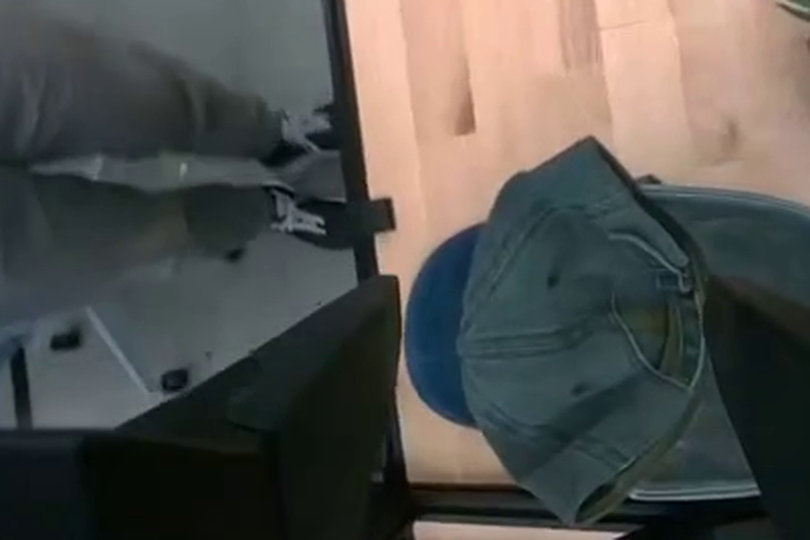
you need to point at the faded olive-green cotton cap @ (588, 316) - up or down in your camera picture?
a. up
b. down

b.

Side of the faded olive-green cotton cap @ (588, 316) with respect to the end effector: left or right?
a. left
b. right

b.

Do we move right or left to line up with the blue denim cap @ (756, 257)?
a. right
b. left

a.

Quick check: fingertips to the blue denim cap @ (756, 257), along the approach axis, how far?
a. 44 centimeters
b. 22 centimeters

b.

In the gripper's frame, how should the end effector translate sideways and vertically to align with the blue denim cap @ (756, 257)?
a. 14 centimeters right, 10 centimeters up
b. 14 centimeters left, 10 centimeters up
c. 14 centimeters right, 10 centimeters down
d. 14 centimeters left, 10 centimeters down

c.

